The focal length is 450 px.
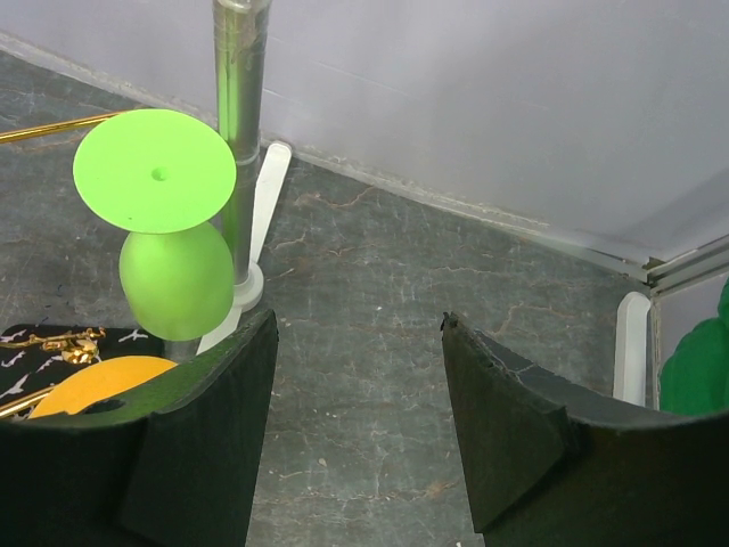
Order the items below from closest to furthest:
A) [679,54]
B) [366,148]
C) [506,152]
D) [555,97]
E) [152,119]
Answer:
[152,119] → [679,54] → [555,97] → [506,152] → [366,148]

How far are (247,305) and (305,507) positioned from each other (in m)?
0.207

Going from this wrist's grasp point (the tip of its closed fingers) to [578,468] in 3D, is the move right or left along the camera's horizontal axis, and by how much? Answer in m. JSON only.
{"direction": "right", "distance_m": 0.030}

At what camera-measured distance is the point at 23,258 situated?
45.1cm

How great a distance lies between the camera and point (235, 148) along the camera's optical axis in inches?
9.57

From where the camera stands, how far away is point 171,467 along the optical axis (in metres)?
0.068

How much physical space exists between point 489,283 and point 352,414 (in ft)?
0.789

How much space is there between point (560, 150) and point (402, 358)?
285 mm

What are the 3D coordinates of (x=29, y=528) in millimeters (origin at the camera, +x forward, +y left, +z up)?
(44, 34, -25)

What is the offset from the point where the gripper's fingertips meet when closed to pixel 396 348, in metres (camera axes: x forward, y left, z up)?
(0.357, -0.039, -0.066)

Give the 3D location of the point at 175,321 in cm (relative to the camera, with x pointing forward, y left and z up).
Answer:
(31.7, 13.5, -3.4)

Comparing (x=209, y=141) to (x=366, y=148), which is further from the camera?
(x=366, y=148)

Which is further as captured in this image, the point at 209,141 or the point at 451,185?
the point at 451,185

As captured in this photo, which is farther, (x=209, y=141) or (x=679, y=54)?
(x=679, y=54)

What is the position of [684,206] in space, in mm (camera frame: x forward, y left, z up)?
(520, -378, 80)

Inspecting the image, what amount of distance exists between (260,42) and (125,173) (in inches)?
3.67

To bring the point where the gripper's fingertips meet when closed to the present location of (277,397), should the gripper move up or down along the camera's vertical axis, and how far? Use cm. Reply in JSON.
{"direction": "down", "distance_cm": 10.9}

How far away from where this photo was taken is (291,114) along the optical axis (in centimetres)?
50.9

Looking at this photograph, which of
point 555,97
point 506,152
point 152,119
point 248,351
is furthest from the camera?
point 506,152

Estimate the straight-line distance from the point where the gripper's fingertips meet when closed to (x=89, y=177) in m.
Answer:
0.156

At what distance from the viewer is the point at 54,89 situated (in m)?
0.530

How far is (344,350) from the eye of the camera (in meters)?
0.492

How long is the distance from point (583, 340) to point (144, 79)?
631mm

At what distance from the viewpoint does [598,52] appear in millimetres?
367

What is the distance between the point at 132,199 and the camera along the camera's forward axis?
0.212 meters

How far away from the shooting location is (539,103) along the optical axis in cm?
42.4

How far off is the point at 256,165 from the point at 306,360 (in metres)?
0.261
